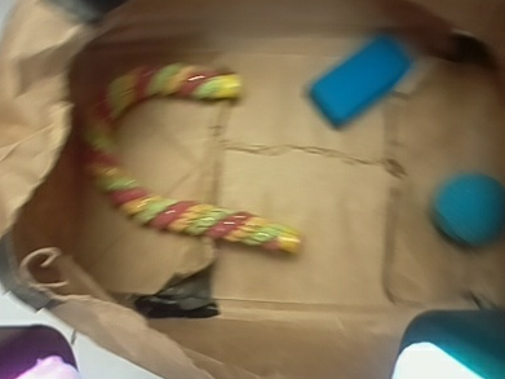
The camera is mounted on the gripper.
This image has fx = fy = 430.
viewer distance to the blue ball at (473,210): 22.5 centimetres.
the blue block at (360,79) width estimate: 3.2 centimetres.
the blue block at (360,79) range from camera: 24.5 centimetres.
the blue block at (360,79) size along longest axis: 6.5 centimetres.
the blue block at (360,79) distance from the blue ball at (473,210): 9.5 centimetres.
